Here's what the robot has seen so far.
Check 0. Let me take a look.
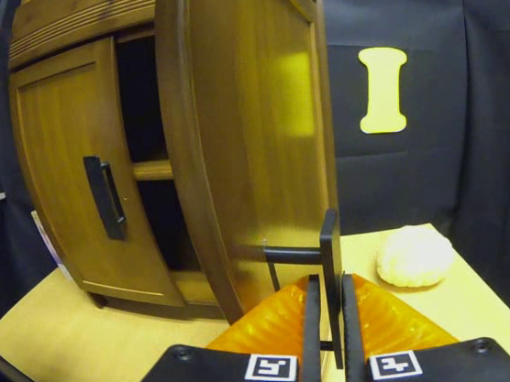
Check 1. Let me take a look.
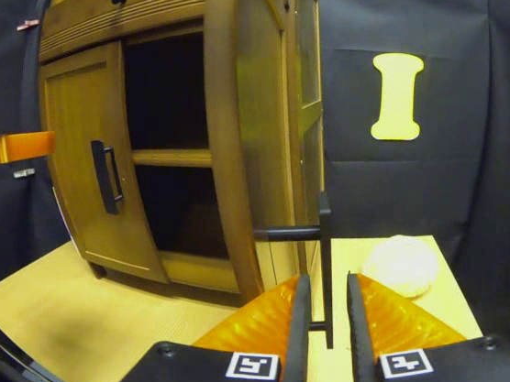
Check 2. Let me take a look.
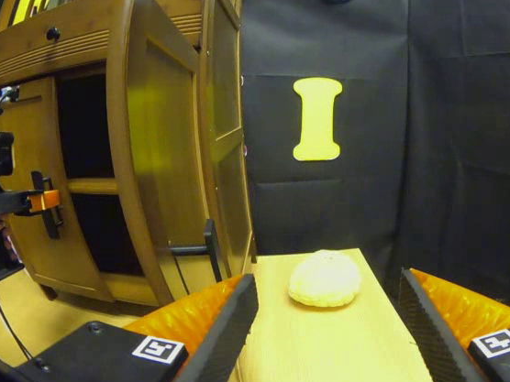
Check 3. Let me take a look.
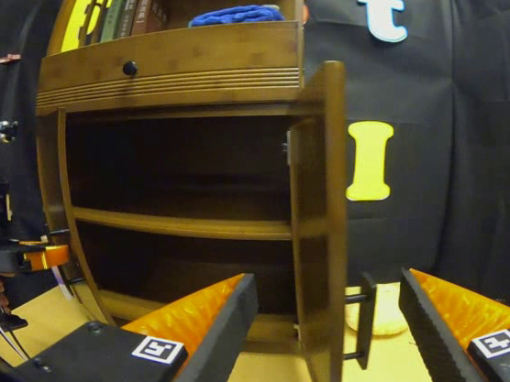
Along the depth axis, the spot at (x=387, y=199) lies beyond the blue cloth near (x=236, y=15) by 0.526 meters.
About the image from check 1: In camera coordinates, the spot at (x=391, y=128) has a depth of 0.847 meters.
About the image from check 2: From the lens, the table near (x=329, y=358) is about 0.472 meters away.
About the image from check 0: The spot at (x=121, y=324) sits 0.577 meters from the camera.
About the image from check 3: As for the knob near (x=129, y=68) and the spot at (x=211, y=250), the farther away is the spot at (x=211, y=250).
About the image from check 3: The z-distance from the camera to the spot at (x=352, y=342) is 0.608 meters.
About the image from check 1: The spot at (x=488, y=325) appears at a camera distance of 0.759 meters.
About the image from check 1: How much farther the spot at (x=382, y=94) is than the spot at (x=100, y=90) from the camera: 0.365 meters.
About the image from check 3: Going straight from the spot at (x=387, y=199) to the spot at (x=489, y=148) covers 0.433 meters.
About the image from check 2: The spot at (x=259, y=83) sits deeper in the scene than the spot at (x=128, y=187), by 0.747 meters.
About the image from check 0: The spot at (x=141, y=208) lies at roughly 0.438 meters from the camera.
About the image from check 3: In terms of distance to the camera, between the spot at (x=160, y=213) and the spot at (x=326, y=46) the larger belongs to the spot at (x=326, y=46).
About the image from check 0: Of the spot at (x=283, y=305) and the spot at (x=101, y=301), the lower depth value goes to the spot at (x=283, y=305).
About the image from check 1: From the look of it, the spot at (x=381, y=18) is 0.706 meters from the camera.
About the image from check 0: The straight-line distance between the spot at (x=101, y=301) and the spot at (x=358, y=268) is 0.653 meters.
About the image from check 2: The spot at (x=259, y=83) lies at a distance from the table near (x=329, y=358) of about 0.886 meters.
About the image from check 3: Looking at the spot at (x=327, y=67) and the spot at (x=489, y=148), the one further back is the spot at (x=489, y=148).
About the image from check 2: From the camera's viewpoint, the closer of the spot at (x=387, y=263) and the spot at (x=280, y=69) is the spot at (x=280, y=69).
